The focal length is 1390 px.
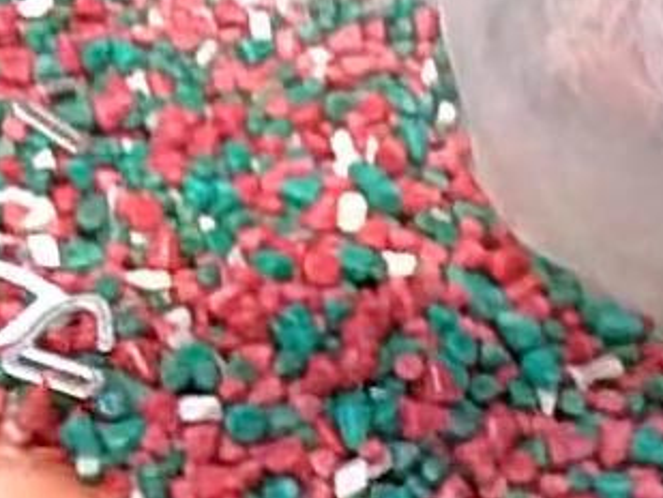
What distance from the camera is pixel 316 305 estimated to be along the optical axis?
51.9 centimetres

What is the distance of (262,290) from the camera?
0.52 metres

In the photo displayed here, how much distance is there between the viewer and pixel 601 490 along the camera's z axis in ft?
1.65

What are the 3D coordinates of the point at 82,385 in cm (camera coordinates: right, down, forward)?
(-8.4, 4.6, 46.8)

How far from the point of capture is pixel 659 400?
21.31 inches

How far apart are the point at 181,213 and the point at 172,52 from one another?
0.11 meters

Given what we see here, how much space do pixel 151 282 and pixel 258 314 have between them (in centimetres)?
4.9

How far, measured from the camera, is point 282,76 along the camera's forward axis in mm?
628

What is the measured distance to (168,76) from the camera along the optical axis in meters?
0.62

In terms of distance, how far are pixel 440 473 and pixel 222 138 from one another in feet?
0.59

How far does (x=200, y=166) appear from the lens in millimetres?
559

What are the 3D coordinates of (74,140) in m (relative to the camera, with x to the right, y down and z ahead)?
(-0.105, -0.045, 0.564)

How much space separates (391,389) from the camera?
0.51m

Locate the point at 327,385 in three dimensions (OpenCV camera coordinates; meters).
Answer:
(-0.002, 0.047, 0.487)

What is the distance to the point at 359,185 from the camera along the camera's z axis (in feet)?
1.86

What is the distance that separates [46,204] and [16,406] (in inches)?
4.08

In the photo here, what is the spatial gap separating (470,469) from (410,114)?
0.18 m
